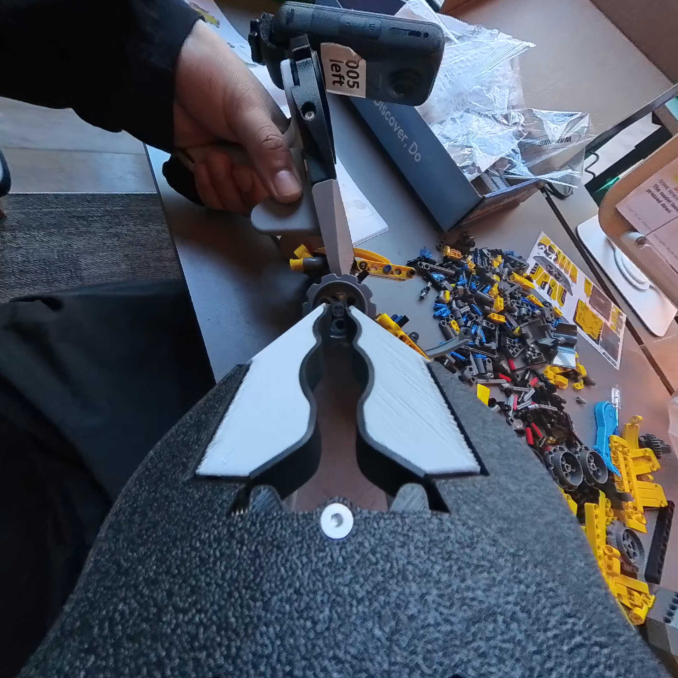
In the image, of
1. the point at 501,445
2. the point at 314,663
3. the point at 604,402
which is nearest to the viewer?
the point at 314,663

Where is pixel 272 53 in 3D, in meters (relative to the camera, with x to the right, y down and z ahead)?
(-0.044, -0.191, 0.191)

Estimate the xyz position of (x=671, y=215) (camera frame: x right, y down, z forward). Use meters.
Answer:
(0.430, -0.160, 0.368)

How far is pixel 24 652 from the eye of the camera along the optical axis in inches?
5.67

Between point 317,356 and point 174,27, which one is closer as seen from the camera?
point 317,356

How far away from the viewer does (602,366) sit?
378 mm

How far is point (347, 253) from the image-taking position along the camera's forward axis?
17.1 centimetres

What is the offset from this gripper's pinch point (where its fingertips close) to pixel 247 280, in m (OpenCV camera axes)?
(-0.075, -0.034, 0.080)

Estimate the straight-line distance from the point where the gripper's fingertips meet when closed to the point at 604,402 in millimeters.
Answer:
380

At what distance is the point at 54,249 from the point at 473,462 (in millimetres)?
1131

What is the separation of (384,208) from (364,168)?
0.059 metres

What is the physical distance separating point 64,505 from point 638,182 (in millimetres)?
680

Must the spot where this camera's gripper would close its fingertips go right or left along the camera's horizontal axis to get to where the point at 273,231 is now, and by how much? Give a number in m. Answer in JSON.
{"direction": "left", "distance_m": 0.040}

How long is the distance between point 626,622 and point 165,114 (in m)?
0.278

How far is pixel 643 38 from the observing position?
423mm

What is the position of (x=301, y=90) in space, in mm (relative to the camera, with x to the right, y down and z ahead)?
(-21, -138, 158)

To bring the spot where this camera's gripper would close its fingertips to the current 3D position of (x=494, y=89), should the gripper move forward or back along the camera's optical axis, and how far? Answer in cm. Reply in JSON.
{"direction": "forward", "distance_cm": 17.2}

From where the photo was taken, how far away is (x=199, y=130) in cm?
18.8

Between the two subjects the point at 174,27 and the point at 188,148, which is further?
the point at 188,148

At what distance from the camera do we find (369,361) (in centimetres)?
9.8

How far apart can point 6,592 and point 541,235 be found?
0.638 m

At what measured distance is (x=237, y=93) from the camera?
0.537 feet

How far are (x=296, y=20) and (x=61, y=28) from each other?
12.9 cm

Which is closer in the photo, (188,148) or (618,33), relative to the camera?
(188,148)

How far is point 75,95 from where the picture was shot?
17.7 centimetres

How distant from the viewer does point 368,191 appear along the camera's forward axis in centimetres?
32.6

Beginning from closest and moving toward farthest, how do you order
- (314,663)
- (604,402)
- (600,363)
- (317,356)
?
(314,663), (317,356), (604,402), (600,363)
